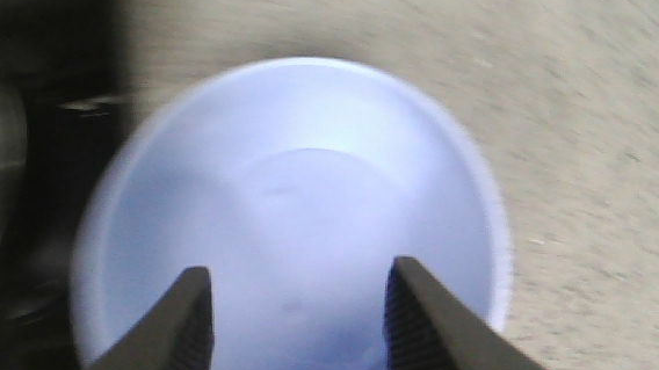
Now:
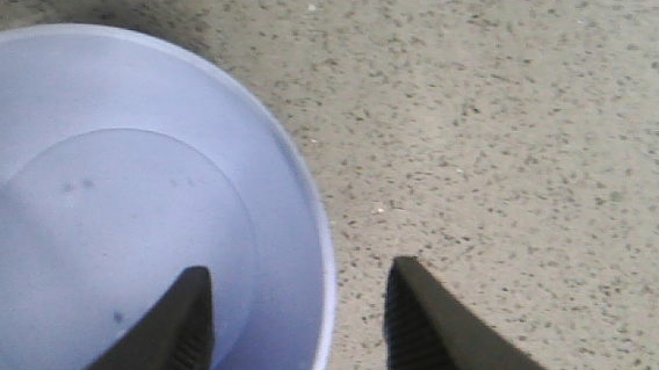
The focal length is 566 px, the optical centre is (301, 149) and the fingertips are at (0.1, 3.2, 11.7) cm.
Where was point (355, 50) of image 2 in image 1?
[520, 99]
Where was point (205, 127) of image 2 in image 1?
[394, 149]
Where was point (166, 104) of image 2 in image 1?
[363, 129]
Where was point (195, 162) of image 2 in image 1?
[379, 181]
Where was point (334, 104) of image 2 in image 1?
[499, 144]
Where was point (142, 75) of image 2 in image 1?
[348, 103]
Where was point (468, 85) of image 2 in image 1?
[627, 135]
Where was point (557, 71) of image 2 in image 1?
out of view
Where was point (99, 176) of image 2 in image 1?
[298, 186]
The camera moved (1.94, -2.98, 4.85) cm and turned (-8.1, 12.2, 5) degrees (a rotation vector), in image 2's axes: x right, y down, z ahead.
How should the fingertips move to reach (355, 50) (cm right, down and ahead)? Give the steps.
In image 1: (520, 99)
Lens distortion: small
With the camera's turn undone = (520, 99) rotated by (8.1, -12.2, -5) degrees = (385, 8)
Disparity in y = 8 - 50 = -42 px
Pixels from centre = 8 - 149 = -141 px
Depth = (focal length * move down - pixels from centre * move ahead) / disparity = (566 * (-2.98) - (-141) * 4.85) / (-42) = (-1686.68 - (-683.85)) / (-42) = -1002.83 / (-42) = 23.9 cm
Right of the camera = (x - centre x) * depth / focal length = (355 - 301) * 23.9 / 566 = 2.3 cm
Down from the camera = (y - centre y) * depth / focal length = (50 - 149) * 23.9 / 566 = -4.2 cm
Offset = (right, down, depth) - fingertips = (2.3, -4.2, 23.9) - (0.1, 3.2, 11.7) = (2.2, -7.4, 12.2) cm
Is that point where the fingertips would close? no
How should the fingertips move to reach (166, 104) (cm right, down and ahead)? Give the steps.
In image 1: (363, 129)
Lens distortion: small
With the camera's turn undone = (363, 129) rotated by (8.1, -12.2, -5) degrees = (236, 48)
Disparity in x = 236 - 166 = 70 px
Pixels from centre = 236 - 301 = -65 px
Depth = (focal length * move right - pixels from centre * move ahead) / disparity = (566 * 1.94 - (-65) * 4.85) / 70 = (1098.04 - (-315.25)) / 70 = 1413.29 / 70 = 20.2 cm
Right of the camera = (x - centre x) * depth / focal length = (166 - 301) * 20.2 / 566 = -4.8 cm
Down from the camera = (y - centre y) * depth / focal length = (104 - 149) * 20.2 / 566 = -1.6 cm
Offset = (right, down, depth) - fingertips = (-4.8, -1.6, 20.2) - (0.1, 3.2, 11.7) = (-4.9, -4.8, 8.5) cm
Is that point where the fingertips would close? no
